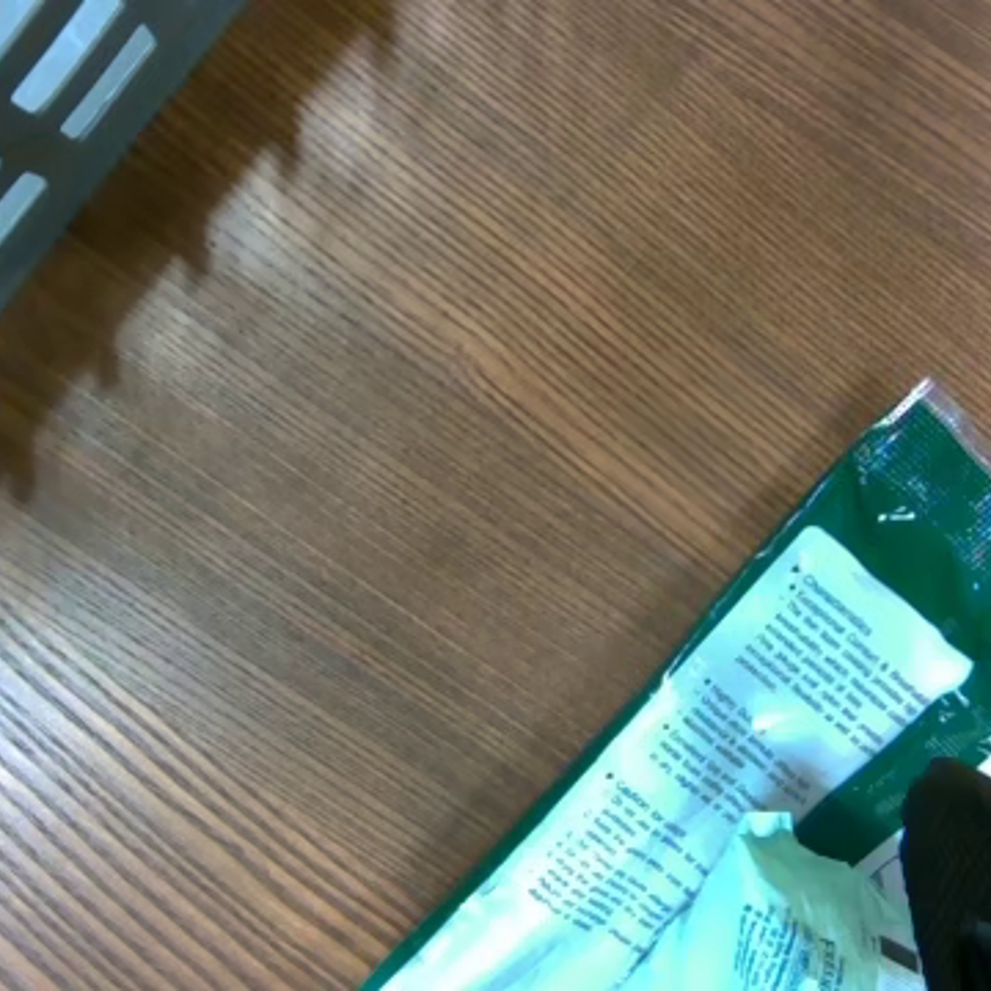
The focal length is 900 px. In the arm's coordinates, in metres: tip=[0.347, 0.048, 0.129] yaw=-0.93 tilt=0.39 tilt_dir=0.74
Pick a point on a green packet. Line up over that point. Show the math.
Green packet: at (931, 629)
Where the gripper would land: (468, 591)
Offset right in the picture ≈ 0.115 m
Offset up in the picture ≈ -0.006 m
Picture right, in the arm's axes = (cos(yaw), sin(yaw)) = (cos(-0.93), sin(-0.93)) = (0.598, -0.802)
Picture up, in the arm's axes = (-sin(yaw), cos(yaw)) = (0.802, 0.598)
Move = offset right · picture right + offset up · picture up = 0.115 · (0.598, -0.802) + (-0.006) · (0.802, 0.598) = (0.064, -0.096) m
New position = tip + move = (0.347, 0.048) + (0.064, -0.096) = (0.411, -0.048) m
Length of the move = √(0.064² + (-0.096)²) = 0.115 m
Already lined up (within 0.02 m)? 0.115 ≥ 0.02, so no
